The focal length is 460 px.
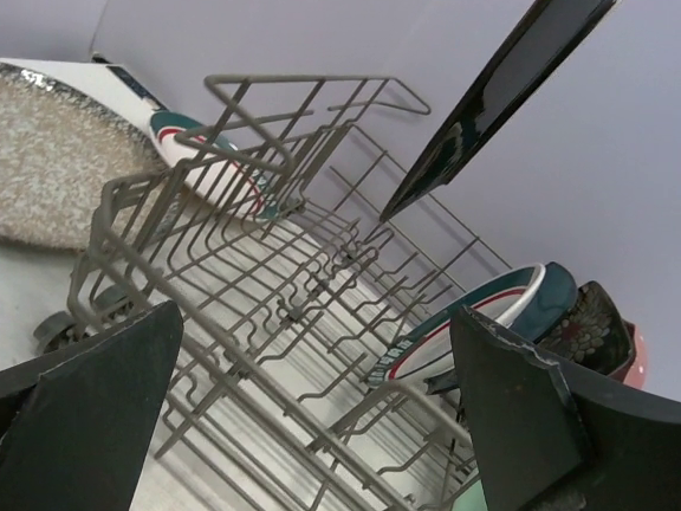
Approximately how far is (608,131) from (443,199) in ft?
0.667

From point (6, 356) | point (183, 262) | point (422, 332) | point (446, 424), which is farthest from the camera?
point (422, 332)

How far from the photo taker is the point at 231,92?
667 millimetres

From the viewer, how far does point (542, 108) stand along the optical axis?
55.3 cm

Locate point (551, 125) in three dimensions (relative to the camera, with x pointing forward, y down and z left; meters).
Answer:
(0.555, -0.154, -0.252)

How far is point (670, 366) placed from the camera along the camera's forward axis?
0.598 meters

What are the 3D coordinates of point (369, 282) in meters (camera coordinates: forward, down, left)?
(0.672, 0.039, -0.042)

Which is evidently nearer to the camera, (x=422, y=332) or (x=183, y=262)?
(x=183, y=262)

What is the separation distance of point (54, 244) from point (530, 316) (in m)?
0.439

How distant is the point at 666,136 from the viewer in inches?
20.59

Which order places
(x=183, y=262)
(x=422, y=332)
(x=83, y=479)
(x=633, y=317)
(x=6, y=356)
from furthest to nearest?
(x=633, y=317) > (x=422, y=332) > (x=183, y=262) > (x=6, y=356) > (x=83, y=479)

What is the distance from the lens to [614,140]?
540mm

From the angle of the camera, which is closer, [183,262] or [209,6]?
[183,262]

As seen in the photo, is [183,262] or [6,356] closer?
[6,356]

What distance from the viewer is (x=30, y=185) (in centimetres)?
41.3

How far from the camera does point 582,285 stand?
0.552 m

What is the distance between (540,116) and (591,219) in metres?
0.142

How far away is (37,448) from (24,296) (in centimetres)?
32.3

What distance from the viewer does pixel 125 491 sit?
0.112 metres

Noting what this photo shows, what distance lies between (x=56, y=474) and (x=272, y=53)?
2.076ft

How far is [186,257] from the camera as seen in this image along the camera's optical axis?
479 millimetres

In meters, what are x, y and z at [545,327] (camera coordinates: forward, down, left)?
(0.427, 0.066, -0.189)

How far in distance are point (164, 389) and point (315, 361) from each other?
0.357 m
